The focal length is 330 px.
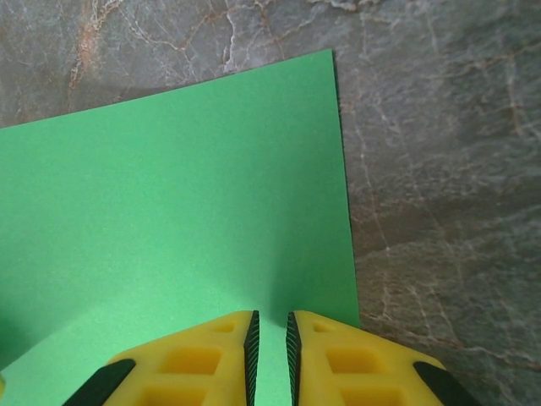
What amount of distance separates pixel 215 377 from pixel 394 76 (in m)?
0.064

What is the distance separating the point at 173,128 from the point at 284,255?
4.8 cm

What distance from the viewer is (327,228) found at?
3.06 inches

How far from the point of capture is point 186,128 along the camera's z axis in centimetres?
9.3

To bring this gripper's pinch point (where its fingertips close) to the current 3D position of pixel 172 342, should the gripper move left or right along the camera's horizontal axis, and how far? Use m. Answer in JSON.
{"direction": "left", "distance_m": 0.022}

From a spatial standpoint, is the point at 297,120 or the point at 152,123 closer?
the point at 297,120

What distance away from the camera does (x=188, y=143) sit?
0.094m

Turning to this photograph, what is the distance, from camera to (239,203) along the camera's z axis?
89 millimetres

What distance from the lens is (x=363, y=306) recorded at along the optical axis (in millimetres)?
79

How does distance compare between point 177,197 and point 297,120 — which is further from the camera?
point 177,197

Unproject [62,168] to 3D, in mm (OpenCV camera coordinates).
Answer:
(-88, -13, 137)

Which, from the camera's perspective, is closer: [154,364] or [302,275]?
[154,364]

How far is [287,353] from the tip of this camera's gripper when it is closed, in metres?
0.010

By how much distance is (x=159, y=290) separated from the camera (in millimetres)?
119

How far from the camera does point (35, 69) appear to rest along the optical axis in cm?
13.4

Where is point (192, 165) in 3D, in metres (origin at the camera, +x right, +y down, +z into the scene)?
(-0.023, -0.010, 0.095)

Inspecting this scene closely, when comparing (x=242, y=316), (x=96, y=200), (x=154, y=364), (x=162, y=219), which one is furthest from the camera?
(x=96, y=200)

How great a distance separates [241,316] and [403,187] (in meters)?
0.050

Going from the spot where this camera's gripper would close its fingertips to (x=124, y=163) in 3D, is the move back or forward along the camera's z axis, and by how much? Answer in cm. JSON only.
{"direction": "forward", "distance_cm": 1.9}

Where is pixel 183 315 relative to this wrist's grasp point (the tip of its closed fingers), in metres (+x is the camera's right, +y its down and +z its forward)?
(-0.032, 0.005, 0.023)

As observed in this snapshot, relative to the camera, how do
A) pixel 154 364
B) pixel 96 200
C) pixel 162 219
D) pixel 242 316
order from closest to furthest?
pixel 154 364
pixel 242 316
pixel 162 219
pixel 96 200

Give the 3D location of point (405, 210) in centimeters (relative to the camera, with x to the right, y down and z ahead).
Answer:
(2.7, 0.2, 6.7)

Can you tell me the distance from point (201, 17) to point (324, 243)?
0.063 m

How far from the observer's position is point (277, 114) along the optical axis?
76 millimetres

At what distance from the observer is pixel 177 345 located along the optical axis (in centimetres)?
7.0

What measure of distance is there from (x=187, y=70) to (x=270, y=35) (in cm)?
2.8

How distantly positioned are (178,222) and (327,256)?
50 mm
